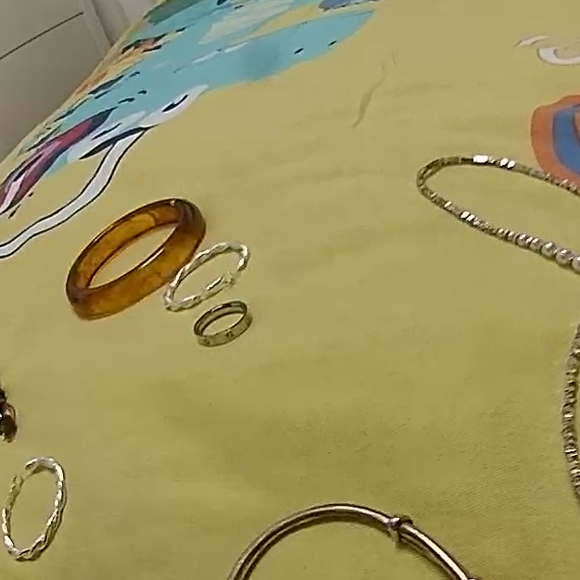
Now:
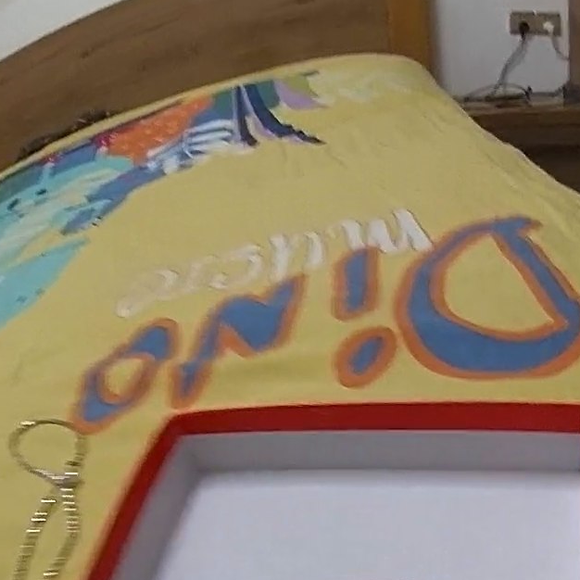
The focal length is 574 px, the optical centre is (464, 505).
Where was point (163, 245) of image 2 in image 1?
[531, 15]
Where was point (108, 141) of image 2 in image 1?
out of view
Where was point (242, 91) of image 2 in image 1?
out of view
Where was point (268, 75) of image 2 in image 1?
out of view
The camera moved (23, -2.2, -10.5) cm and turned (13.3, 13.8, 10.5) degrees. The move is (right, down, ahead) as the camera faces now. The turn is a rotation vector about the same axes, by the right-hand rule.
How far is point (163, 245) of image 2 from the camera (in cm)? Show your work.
Match in image 1: (531, 15)
Lens distortion: too large to triangulate
Depth ≈ 52.3 cm
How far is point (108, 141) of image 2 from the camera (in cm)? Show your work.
Match in image 1: out of view, so can't triangulate
Depth ≈ 98.3 cm
